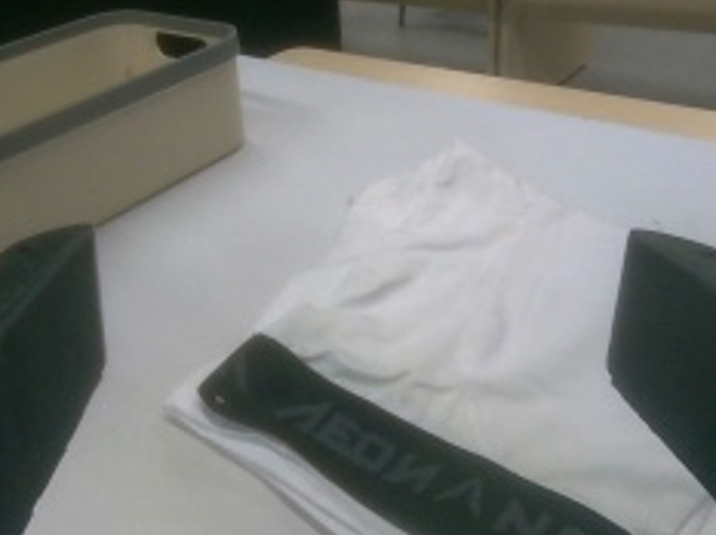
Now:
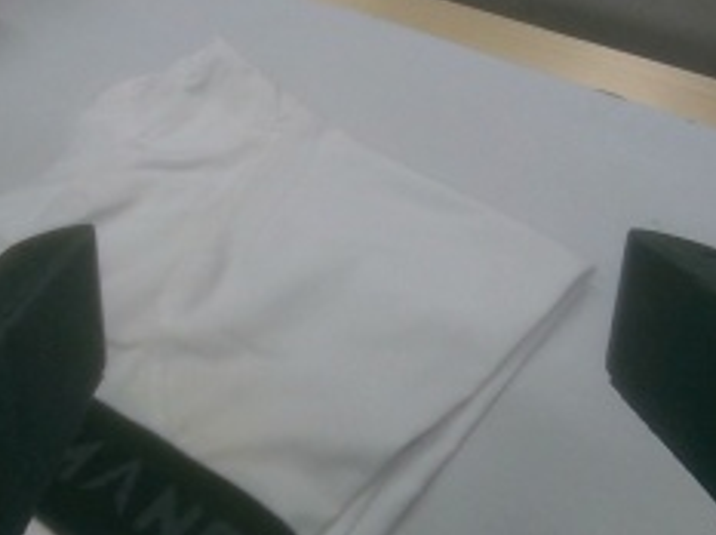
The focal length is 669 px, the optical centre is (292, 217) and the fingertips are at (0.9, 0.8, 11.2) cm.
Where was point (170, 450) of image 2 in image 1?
[504, 471]
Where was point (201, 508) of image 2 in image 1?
[549, 517]
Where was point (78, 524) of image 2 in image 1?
[436, 526]
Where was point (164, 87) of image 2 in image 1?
[416, 184]
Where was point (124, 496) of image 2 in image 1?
[476, 505]
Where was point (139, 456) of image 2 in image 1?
[478, 475]
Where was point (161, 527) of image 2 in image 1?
[518, 529]
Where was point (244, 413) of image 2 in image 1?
[560, 446]
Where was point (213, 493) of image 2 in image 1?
[556, 506]
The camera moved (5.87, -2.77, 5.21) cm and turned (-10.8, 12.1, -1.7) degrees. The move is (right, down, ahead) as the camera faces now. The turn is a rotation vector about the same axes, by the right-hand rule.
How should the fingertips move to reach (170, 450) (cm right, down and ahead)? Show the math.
Match in image 1: (504, 471)
Lens distortion: small
With the camera's turn undone = (504, 471) rotated by (10.8, -12.1, 1.7) degrees = (344, 331)
Shift in x = 344 - 170 = 174 px
Pixels from centre = 344 - 292 = 52 px
Depth = (focal length * move right - pixels from centre * move ahead) / shift = (669 * 5.87 - 52 * 5.21) / 174 = (3927.03 - 270.92) / 174 = 3656.11 / 174 = 21.0 cm
Right of the camera = (x - centre x) * depth / focal length = (170 - 292) * 21.0 / 669 = -3.8 cm
Down from the camera = (y - centre y) * depth / focal length = (450 - 217) * 21.0 / 669 = 7.3 cm
From the fingertips = (right, down, depth) - fingertips = (-3.8, 7.3, 21.0) - (0.9, 0.8, 11.2) = (-4.7, 6.5, 9.8) cm
Would the fingertips close on that exact spot? no
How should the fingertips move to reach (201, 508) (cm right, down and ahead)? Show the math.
Match in image 1: (549, 517)
Lens distortion: small
With the camera's turn undone = (549, 517) rotated by (10.8, -12.1, 1.7) degrees = (380, 369)
Shift in x = 380 - 201 = 179 px
Pixels from centre = 380 - 292 = 88 px
Depth = (focal length * move right - pixels from centre * move ahead) / shift = (669 * 5.87 - 88 * 5.21) / 179 = (3927.03 - 458.48) / 179 = 3468.55 / 179 = 19.4 cm
Right of the camera = (x - centre x) * depth / focal length = (201 - 292) * 19.4 / 669 = -2.6 cm
Down from the camera = (y - centre y) * depth / focal length = (508 - 217) * 19.4 / 669 = 8.4 cm
From the fingertips = (right, down, depth) - fingertips = (-2.6, 8.4, 19.4) - (0.9, 0.8, 11.2) = (-3.5, 7.6, 8.2) cm
Would the fingertips close on that exact spot? no
